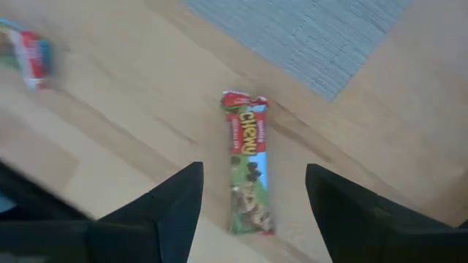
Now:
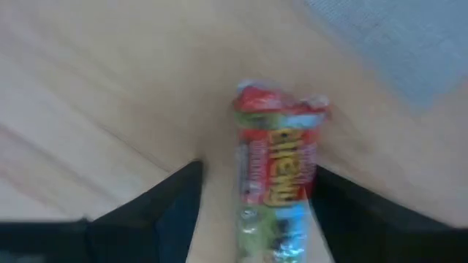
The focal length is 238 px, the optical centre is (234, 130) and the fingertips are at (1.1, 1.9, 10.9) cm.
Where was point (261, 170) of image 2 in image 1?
[238, 134]
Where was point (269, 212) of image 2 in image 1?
[243, 159]
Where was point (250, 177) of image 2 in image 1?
[233, 138]
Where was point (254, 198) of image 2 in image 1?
[235, 150]
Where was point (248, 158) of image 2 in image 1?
[231, 128]
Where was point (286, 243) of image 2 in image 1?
[254, 177]
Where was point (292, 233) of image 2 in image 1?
[257, 171]
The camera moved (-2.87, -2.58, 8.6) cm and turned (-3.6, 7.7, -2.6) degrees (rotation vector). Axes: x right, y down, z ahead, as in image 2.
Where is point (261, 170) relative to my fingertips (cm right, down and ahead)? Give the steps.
Same point in image 1: (238, 134)
Lens distortion: small
Corrected for the turn = (238, 134) rotated by (3.6, -7.7, 2.6) degrees = (206, 118)
Shift in x = 206 − 261 = -55 px
Pixels from centre = 206 − 234 = -28 px
Depth = (focal length × move right − pixels from centre × move ahead) / shift = (238 × (-2.87) − (-28) × 8.6) / (-55) = (-683.06 − (-240.8)) / (-55) = -442.26 / (-55) = 8.0 cm
Right of the camera = (x − centre x) × depth / focal length = (261 − 234) × 8.0 / 238 = 0.9 cm
Down from the camera = (y − centre y) × depth / focal length = (170 − 130) × 8.0 / 238 = 1.3 cm
Offset = (right, down, depth) − fingertips = (0.9, 1.3, 8.0) − (1.1, 1.9, 10.9) = (-0.2, -0.6, -2.9) cm
Would closing now pinch that exact spot? maybe
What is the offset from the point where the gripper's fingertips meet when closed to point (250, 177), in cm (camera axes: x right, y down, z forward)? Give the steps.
Same point in image 1: (233, 138)
Lens distortion: small
Corrected for the turn = (233, 138) rotated by (3.6, -7.7, 2.6) degrees = (201, 122)
Shift in y = 122 − 177 = -55 px
Pixels from centre = 122 − 130 = -8 px
Depth = (focal length × move down − pixels from centre × move ahead) / shift = (238 × (-2.58) − (-8) × 8.6) / (-55) = (-614.04 − (-68.8)) / (-55) = -545.24 / (-55) = 9.9 cm
Right of the camera = (x − centre x) × depth / focal length = (250 − 234) × 9.9 / 238 = 0.7 cm
Down from the camera = (y − centre y) × depth / focal length = (177 − 130) × 9.9 / 238 = 2.0 cm
Offset = (right, down, depth) − fingertips = (0.7, 2.0, 9.9) − (1.1, 1.9, 10.9) = (-0.4, 0.1, -1.0) cm
Would closing now pinch that exact spot? yes
